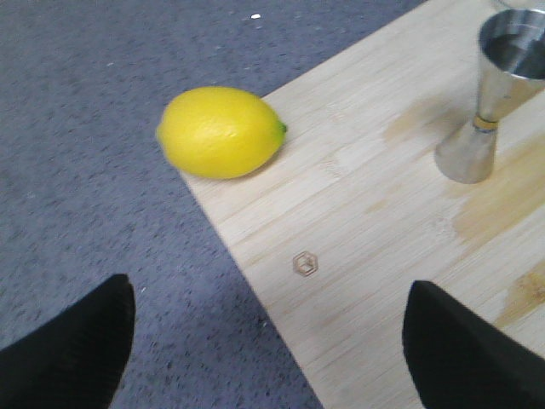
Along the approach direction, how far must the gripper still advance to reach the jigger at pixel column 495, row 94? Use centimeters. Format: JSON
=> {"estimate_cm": 13.0}
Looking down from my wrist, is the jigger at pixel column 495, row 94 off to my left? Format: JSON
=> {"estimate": false}
